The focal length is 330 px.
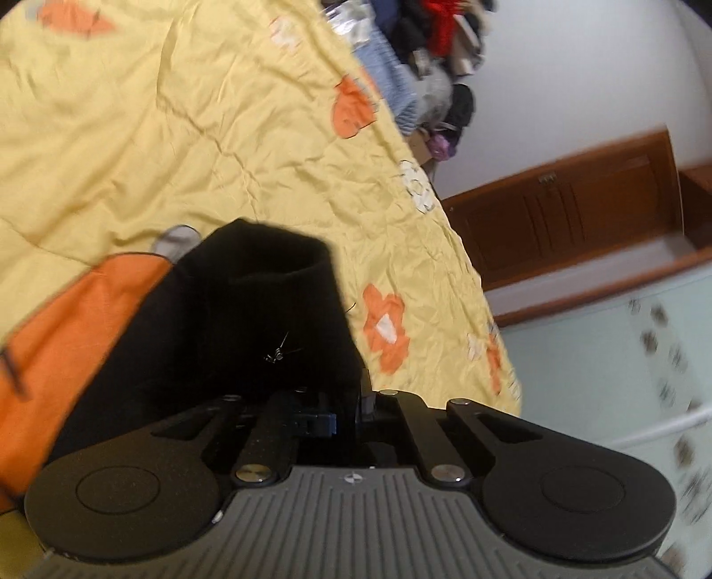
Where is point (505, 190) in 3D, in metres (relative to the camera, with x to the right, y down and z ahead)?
(1.123, -0.790, 2.151)

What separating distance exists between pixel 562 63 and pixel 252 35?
7.549 ft

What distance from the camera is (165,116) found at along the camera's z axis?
0.178 metres

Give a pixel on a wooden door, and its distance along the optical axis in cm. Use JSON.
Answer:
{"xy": [574, 214], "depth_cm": 205.9}

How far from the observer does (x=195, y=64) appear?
0.658ft

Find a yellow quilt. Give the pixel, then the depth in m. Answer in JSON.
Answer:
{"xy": [178, 147], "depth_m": 0.184}

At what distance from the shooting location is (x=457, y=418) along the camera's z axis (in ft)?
0.283

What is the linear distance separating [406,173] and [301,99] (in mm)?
255

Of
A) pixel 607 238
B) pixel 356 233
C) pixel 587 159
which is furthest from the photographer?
pixel 607 238

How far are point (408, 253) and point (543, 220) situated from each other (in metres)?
2.293

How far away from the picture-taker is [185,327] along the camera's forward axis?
162mm

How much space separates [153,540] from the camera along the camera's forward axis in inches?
1.38

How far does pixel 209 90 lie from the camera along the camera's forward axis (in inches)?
8.29

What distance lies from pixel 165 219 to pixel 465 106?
2119mm

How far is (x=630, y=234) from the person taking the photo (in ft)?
6.374

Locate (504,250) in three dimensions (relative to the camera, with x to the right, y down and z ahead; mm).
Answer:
(1224, -390, 2443)

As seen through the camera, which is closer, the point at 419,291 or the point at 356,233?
the point at 356,233

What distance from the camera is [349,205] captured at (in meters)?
0.346
